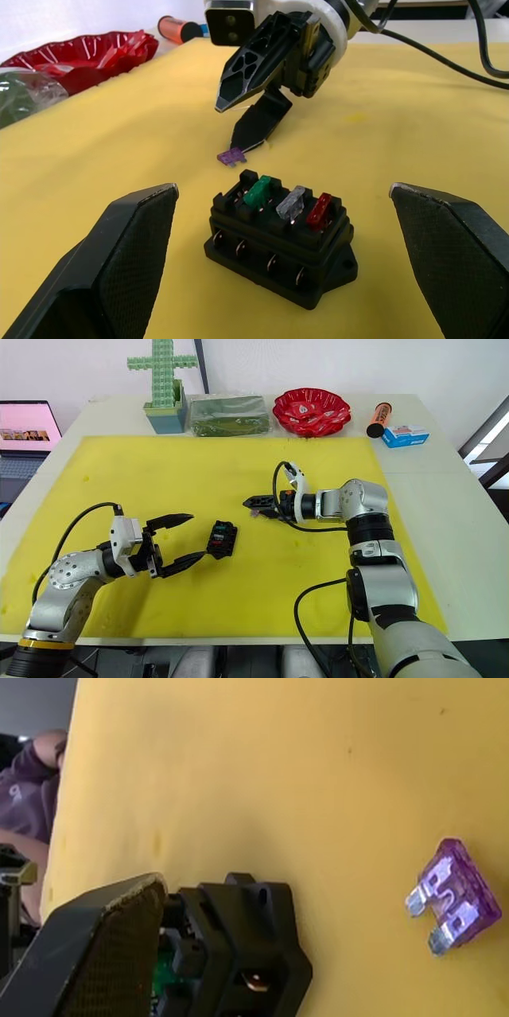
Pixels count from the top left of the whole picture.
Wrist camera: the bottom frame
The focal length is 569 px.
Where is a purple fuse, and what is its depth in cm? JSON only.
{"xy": [456, 896], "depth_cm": 10.4}
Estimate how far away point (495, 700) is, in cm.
10.8
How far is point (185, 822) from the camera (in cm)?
22.1
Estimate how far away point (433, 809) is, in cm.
11.6
